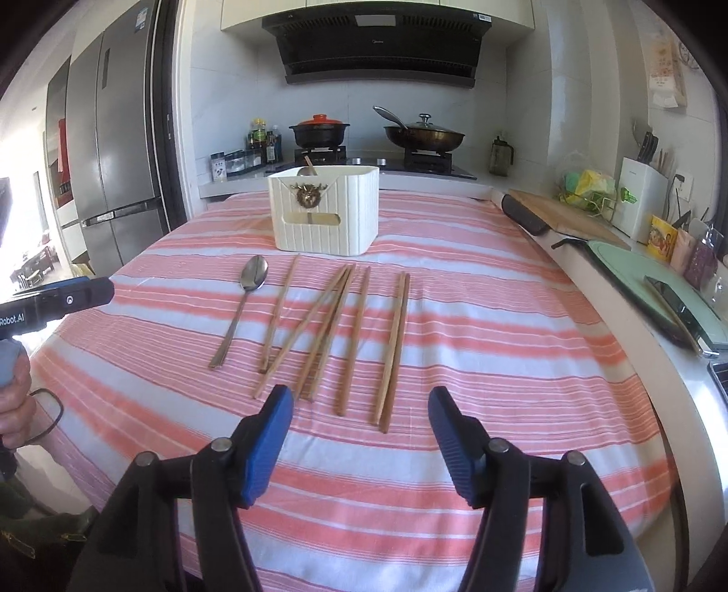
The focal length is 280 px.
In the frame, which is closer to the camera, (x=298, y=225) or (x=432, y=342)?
(x=432, y=342)

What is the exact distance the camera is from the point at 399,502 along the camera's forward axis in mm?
144

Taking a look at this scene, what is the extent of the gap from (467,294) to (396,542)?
0.941 feet

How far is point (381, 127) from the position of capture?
114.2 cm

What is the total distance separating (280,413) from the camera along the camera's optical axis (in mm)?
98

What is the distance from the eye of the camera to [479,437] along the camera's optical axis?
0.253 ft

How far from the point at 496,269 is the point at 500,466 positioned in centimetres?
38.9

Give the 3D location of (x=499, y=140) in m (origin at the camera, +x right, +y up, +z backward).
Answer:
(0.641, 0.796, -0.978)

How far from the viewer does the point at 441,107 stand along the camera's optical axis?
103.3cm

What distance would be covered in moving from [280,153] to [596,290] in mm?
1441

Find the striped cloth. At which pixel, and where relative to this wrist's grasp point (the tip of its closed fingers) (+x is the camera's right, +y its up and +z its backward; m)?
(478, 328), offset (0.127, 0.022, -0.152)

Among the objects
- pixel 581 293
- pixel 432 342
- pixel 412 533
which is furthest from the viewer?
pixel 581 293

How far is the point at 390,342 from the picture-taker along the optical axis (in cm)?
26.8

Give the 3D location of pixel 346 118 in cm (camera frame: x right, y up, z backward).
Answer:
(-6.4, 96.8, -113.2)

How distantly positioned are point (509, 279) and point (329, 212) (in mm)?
283

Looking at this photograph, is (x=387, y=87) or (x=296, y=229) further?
(x=387, y=87)

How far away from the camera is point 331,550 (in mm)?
118

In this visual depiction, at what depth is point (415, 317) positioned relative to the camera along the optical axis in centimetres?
30.0
